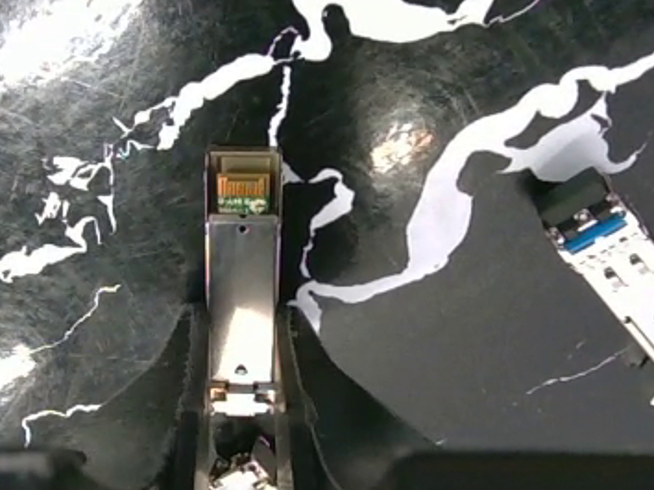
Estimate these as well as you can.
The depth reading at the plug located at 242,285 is 138 mm.
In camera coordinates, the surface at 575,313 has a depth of 156 mm.
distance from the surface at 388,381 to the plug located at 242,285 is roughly 45 mm
